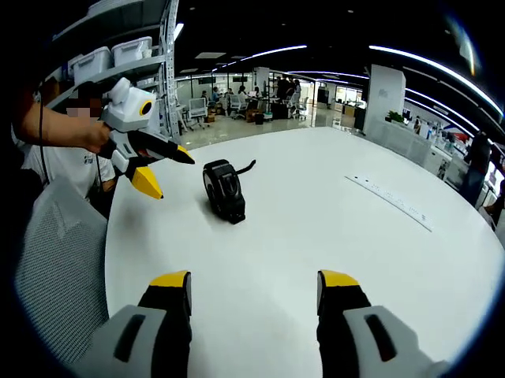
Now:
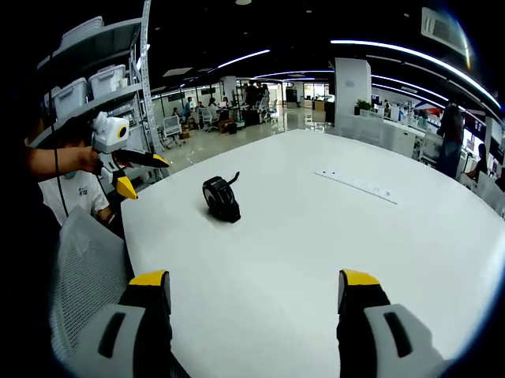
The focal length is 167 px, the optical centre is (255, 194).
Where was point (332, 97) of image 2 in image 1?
[364, 104]
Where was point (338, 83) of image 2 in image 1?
[372, 91]
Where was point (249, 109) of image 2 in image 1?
[279, 102]
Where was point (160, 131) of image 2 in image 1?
[185, 111]
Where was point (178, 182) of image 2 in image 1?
hidden
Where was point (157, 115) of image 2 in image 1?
[184, 94]
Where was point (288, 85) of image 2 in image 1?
[321, 85]
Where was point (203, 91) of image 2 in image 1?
[234, 79]
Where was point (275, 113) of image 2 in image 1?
[305, 111]
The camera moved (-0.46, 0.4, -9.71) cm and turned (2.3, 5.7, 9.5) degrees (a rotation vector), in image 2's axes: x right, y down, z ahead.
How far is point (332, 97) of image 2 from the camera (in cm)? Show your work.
Same point in image 1: (364, 104)
Lens distortion: too large to triangulate
Estimated depth ≈ 464.6 cm
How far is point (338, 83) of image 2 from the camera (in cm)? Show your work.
Same point in image 1: (372, 91)
Lens distortion: too large to triangulate
Estimated depth ≈ 388.5 cm
